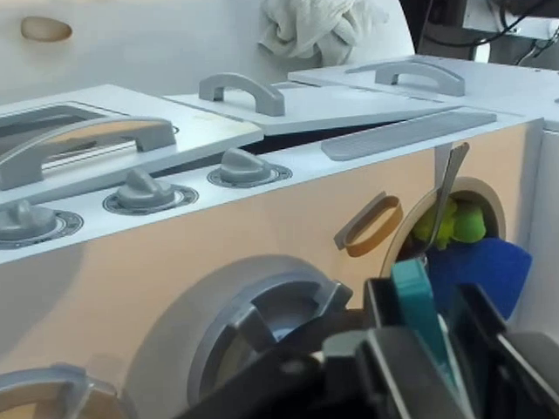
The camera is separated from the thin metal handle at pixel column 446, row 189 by 49.6 centimetres.
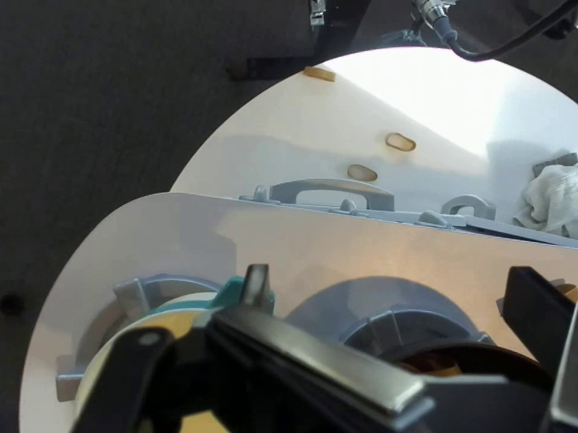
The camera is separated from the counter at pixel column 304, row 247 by 31.9 centimetres.
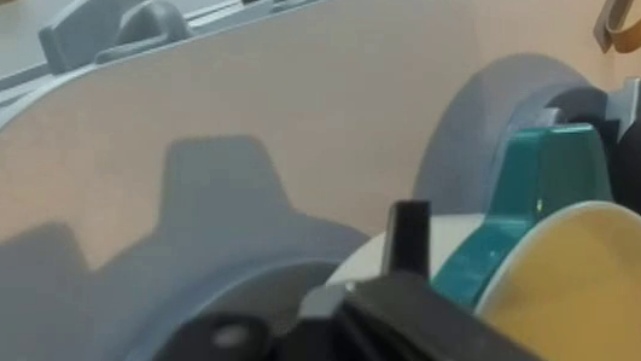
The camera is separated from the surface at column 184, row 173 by 23.0 centimetres.
